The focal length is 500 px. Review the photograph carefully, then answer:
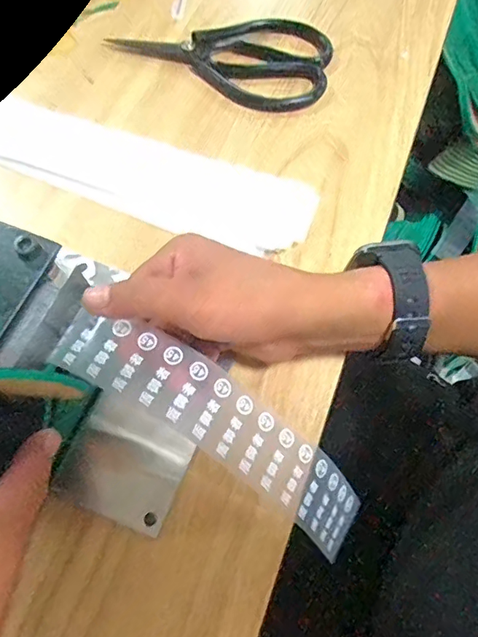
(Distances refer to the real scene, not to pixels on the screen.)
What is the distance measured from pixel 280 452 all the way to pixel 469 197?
2.345 ft

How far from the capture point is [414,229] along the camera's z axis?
898mm

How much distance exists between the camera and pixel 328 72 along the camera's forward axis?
1.389 feet

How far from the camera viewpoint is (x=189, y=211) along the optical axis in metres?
0.36

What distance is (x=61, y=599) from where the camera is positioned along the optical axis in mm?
267

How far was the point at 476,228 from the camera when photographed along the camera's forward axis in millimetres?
850

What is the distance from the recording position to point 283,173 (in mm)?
388

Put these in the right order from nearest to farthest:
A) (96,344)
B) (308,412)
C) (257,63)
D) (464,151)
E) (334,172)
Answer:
(96,344), (308,412), (334,172), (257,63), (464,151)

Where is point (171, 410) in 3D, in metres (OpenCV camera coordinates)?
(-0.035, 0.048, 0.261)

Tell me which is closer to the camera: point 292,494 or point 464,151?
point 292,494

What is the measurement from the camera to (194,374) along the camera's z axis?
0.27m

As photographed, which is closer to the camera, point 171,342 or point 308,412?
point 171,342

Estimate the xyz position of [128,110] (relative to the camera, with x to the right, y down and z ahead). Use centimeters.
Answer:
(-9.0, -17.0, 41.2)

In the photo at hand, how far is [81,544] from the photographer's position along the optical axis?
278mm

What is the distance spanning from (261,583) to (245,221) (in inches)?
9.00

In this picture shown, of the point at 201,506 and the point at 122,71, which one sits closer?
the point at 201,506

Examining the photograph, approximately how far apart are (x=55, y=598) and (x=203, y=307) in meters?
0.17

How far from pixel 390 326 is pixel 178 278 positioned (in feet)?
0.39

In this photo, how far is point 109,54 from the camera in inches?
17.01

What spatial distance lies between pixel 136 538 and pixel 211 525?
4.2 centimetres

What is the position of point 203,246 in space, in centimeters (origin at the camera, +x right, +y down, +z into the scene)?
(-1.9, -3.9, 27.5)

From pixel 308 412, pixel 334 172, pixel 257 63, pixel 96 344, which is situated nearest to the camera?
pixel 96 344
